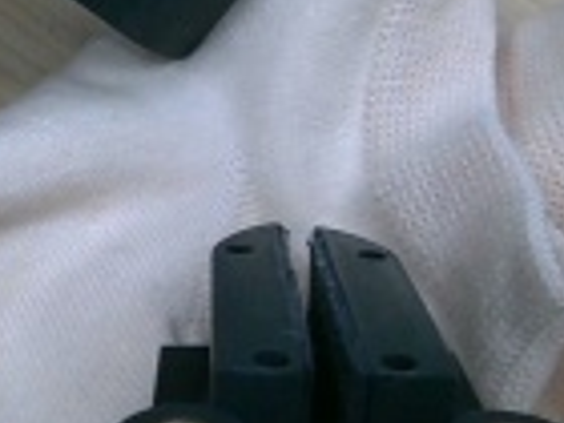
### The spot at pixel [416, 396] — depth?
Approx. 7.1cm

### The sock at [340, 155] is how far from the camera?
Approx. 10.5cm

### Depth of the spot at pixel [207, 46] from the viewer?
Approx. 11.6cm

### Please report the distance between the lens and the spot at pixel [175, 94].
Approx. 11.2cm

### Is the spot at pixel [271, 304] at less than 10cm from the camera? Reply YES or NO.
YES

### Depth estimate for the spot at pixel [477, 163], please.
Approx. 9.8cm

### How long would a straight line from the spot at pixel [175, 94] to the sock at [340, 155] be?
Approx. 2.3cm

